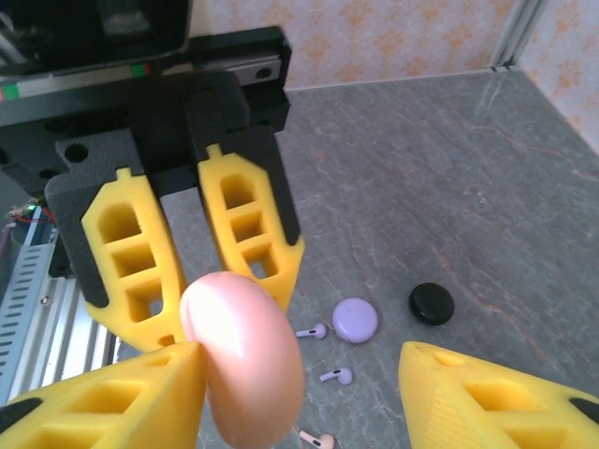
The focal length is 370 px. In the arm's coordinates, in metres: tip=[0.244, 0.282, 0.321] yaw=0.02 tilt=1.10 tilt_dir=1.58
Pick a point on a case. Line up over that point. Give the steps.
Case: at (244, 366)
Going straight down, the gripper lands at: (304, 358)
Offset right in the picture ≈ -0.014 m
Offset up in the picture ≈ -0.005 m
Picture right, in the arm's axes = (cos(yaw), sin(yaw)) = (cos(0.02), sin(0.02)) = (1.000, 0.020)
Picture up, in the arm's axes = (-sin(yaw), cos(yaw)) = (-0.020, 1.000)
Move = offset right * picture right + offset up * picture up = -0.014 * (1.000, 0.020) + (-0.005) * (-0.020, 1.000) = (-0.014, -0.005) m
Goal = tip + move = (0.244, 0.282) + (-0.014, -0.005) = (0.230, 0.277) m
Distance to move = sqrt((-0.014)^2 + (-0.005)^2) = 0.015 m
Lined up to begin with (within 0.02 m)? 0.015 < 0.02, so yes
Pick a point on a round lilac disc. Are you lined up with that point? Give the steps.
Round lilac disc: at (356, 319)
Going straight down, the gripper lands at: (304, 358)
Offset right in the picture ≈ 0.059 m
Offset up in the picture ≈ 0.124 m
Picture right, in the arm's axes = (cos(yaw), sin(yaw)) = (cos(0.02), sin(0.02)) = (1.000, 0.020)
Picture up, in the arm's axes = (-sin(yaw), cos(yaw)) = (-0.020, 1.000)
Move = offset right * picture right + offset up * picture up = 0.059 * (1.000, 0.020) + 0.124 * (-0.020, 1.000) = (0.057, 0.125) m
Goal = tip + move = (0.244, 0.282) + (0.057, 0.125) = (0.301, 0.407) m
Distance to move = sqrt(0.057^2 + 0.125^2) = 0.137 m
Lined up (within 0.02 m)? 0.137 >= 0.02, so no
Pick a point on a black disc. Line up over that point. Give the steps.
Black disc: at (430, 303)
Going straight down, the gripper lands at: (304, 358)
Offset right in the picture ≈ 0.144 m
Offset up in the picture ≈ 0.141 m
Picture right, in the arm's axes = (cos(yaw), sin(yaw)) = (cos(0.02), sin(0.02)) = (1.000, 0.020)
Picture up, in the arm's axes = (-sin(yaw), cos(yaw)) = (-0.020, 1.000)
Move = offset right * picture right + offset up * picture up = 0.144 * (1.000, 0.020) + 0.141 * (-0.020, 1.000) = (0.141, 0.144) m
Goal = tip + move = (0.244, 0.282) + (0.141, 0.144) = (0.385, 0.426) m
Distance to move = sqrt(0.141^2 + 0.144^2) = 0.202 m
Lined up to begin with (within 0.02 m)? 0.202 >= 0.02, so no
